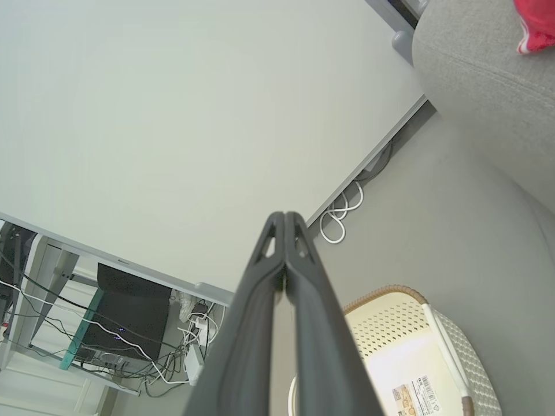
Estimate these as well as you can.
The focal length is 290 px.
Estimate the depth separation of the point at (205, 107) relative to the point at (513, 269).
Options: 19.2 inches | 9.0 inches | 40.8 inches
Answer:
9.0 inches
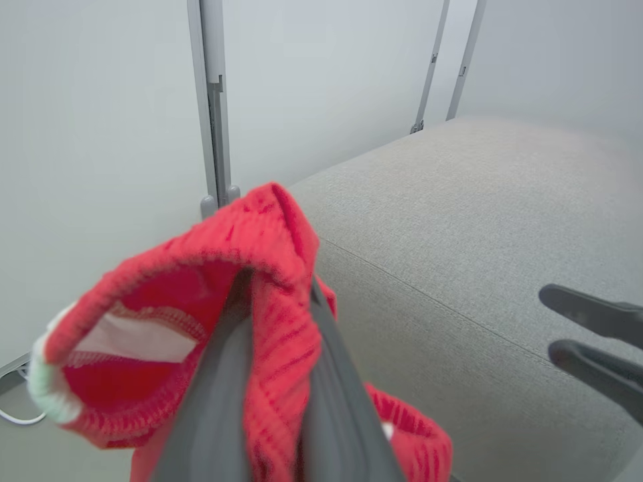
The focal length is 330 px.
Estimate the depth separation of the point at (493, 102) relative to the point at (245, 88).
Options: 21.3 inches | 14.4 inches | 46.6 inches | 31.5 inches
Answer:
21.3 inches
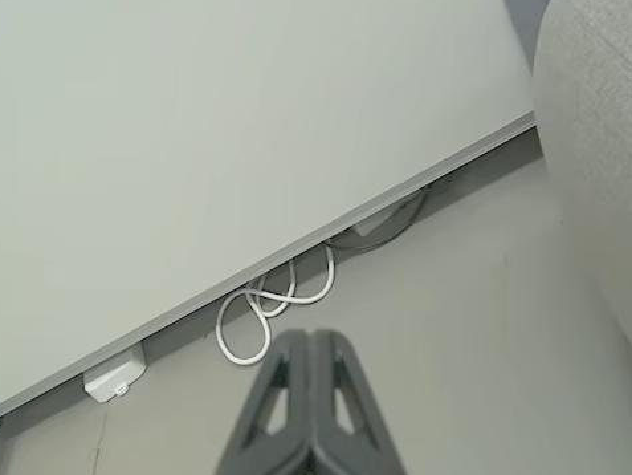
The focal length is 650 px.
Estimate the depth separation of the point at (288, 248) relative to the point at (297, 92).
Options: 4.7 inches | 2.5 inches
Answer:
4.7 inches
